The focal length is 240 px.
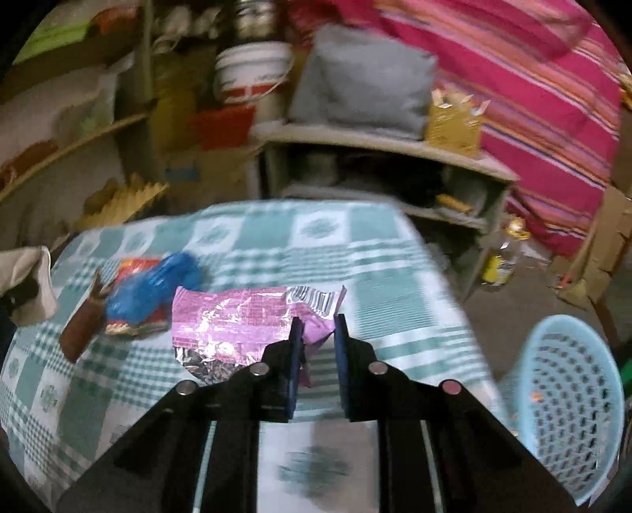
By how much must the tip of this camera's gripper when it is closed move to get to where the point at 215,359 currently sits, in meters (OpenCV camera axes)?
(-0.059, 0.021, -0.008)

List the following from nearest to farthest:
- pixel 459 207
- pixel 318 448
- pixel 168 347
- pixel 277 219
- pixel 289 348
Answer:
pixel 289 348 < pixel 318 448 < pixel 168 347 < pixel 277 219 < pixel 459 207

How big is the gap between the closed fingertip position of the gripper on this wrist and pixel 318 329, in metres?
0.01

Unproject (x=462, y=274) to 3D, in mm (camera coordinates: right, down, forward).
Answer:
(551, 58, 804)

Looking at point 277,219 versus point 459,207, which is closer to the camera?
point 277,219

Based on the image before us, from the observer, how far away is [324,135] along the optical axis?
0.61 meters

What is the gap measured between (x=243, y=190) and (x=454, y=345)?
60.1 centimetres

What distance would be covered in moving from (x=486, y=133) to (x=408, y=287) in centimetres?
89.7

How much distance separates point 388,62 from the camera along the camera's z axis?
0.50 meters

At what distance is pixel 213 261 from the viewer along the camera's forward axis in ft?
0.98

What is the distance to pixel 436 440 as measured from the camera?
0.166 ft

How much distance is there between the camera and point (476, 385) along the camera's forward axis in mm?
158

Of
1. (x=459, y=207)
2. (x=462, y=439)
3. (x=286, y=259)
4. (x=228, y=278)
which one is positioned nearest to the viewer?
(x=462, y=439)

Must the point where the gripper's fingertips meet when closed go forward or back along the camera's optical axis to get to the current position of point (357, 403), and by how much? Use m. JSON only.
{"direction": "back", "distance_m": 0.065}

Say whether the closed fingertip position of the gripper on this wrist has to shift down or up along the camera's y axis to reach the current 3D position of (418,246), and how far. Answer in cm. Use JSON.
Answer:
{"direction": "up", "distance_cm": 5.3}

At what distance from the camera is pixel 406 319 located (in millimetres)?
223

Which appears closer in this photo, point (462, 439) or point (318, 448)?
point (462, 439)

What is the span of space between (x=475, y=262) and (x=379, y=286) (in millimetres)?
659

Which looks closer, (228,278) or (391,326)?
(391,326)

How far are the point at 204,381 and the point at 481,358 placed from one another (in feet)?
0.78

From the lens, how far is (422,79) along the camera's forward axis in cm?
49.4

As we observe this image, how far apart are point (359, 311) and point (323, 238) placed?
130mm

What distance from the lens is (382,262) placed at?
290 millimetres

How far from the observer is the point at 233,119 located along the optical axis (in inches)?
24.01

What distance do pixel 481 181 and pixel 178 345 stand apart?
804 millimetres

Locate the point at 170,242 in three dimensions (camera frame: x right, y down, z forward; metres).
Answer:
(-0.228, -0.025, 0.328)

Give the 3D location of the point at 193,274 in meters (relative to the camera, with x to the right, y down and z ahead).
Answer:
(-0.137, 0.017, 0.245)
